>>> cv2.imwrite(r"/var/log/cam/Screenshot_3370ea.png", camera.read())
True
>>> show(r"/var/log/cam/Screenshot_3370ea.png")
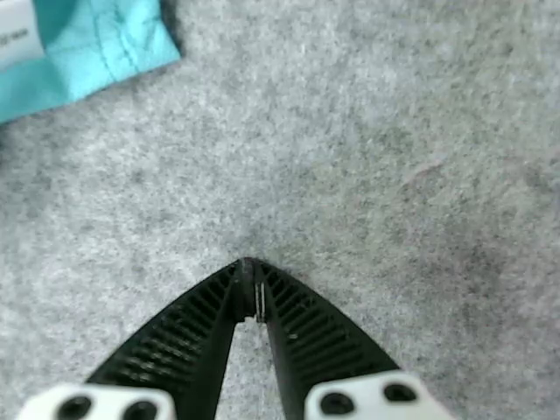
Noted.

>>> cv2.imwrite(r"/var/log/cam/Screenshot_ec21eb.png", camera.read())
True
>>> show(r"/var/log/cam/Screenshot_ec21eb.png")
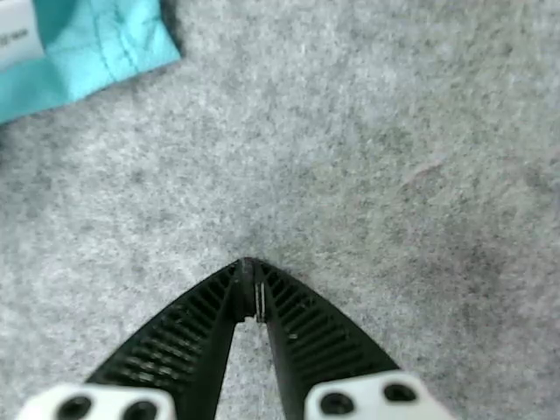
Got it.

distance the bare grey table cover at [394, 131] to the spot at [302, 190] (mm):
31
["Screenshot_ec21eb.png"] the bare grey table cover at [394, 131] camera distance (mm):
115
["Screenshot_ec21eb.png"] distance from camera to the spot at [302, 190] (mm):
118
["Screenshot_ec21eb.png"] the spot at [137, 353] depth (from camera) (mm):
87
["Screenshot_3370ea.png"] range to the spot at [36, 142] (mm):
115
